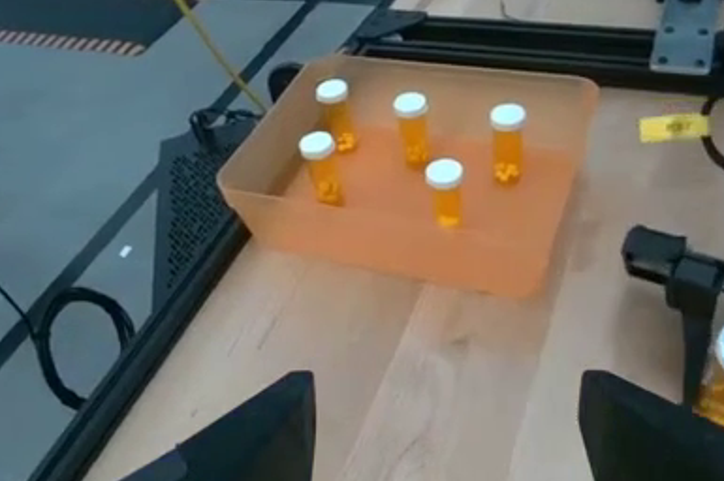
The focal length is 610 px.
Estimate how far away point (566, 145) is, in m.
0.500
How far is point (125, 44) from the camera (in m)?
2.550
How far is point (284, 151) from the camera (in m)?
0.514
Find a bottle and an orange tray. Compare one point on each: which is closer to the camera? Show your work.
Bottle: pixel (335, 89), depth ~ 51.4 cm
Orange tray: pixel (380, 233), depth ~ 42.3 cm
Depths: 42.3 < 51.4
Closer to the camera: orange tray
